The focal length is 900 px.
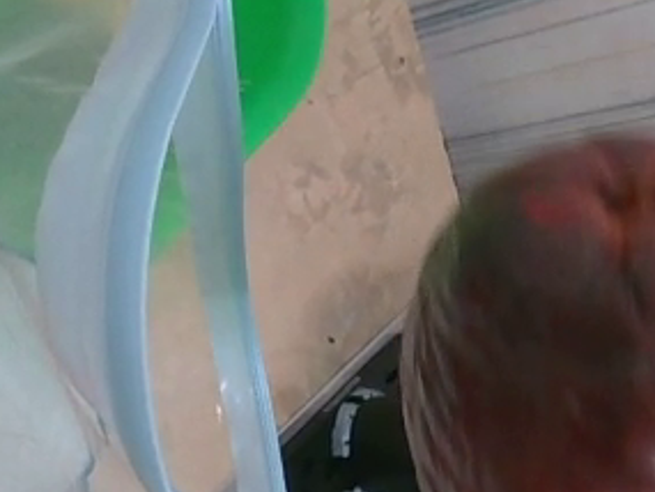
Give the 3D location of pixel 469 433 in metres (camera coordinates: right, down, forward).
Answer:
(0.022, 0.029, 0.141)

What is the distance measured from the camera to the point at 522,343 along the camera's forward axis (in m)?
0.133

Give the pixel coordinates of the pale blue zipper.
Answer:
[150, 178]

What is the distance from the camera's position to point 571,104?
0.754 metres

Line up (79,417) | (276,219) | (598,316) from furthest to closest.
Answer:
(276,219)
(79,417)
(598,316)

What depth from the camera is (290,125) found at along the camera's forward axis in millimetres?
562

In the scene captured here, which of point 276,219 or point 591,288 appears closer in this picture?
point 591,288

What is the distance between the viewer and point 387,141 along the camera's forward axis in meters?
0.659

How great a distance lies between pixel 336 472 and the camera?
0.540 m

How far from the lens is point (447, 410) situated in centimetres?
14.3

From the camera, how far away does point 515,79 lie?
2.519 ft

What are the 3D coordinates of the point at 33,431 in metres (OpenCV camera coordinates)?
(-0.123, 0.077, 0.358)

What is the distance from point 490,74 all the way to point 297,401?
14.41 inches

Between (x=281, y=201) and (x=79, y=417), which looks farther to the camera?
(x=281, y=201)

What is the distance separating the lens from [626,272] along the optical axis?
129 mm

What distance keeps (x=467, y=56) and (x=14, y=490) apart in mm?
552

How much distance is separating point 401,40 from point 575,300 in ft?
1.910

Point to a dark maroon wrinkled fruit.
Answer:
(628,362)
